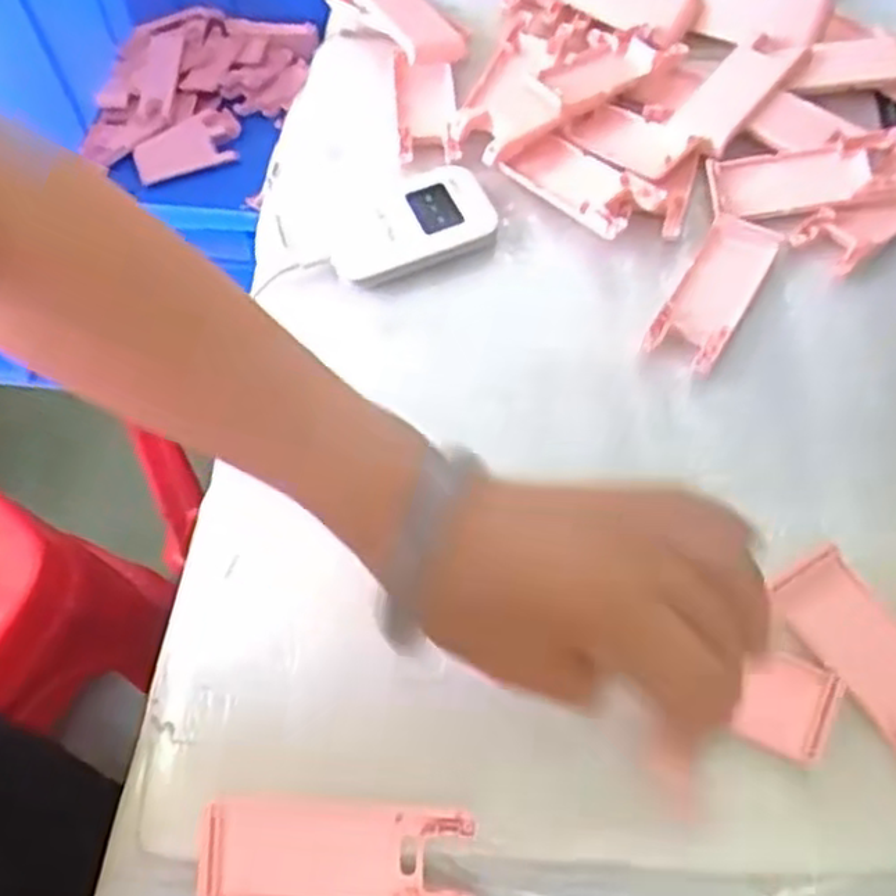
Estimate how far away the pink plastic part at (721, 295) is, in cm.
49.0
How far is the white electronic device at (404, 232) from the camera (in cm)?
52.0
